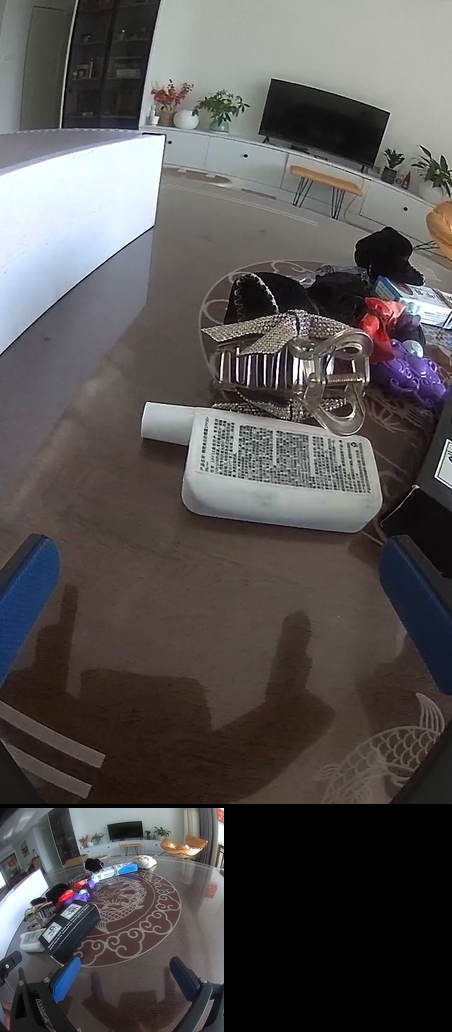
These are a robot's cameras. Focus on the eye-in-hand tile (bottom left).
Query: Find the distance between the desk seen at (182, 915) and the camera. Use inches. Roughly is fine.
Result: about 6 in
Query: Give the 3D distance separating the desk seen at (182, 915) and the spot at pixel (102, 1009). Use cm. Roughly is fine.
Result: about 19 cm
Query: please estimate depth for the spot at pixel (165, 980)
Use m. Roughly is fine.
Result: about 0.10 m
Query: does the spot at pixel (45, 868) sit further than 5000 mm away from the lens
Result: no
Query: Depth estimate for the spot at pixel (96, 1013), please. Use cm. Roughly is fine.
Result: about 9 cm
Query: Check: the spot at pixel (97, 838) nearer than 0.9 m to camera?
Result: no
